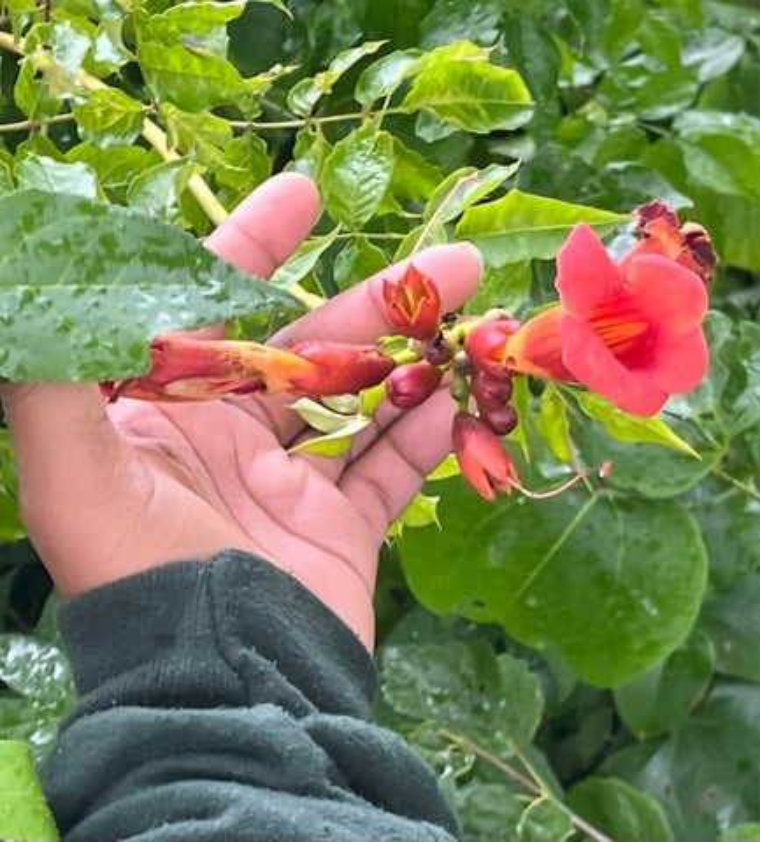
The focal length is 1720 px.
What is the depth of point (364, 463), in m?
0.560
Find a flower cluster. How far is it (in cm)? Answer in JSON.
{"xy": [492, 349], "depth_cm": 45.3}
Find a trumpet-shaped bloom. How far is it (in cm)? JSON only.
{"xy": [251, 371], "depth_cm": 45.2}
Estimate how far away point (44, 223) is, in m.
0.396
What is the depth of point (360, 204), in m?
0.504
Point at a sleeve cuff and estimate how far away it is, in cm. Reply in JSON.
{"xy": [216, 641], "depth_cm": 47.5}
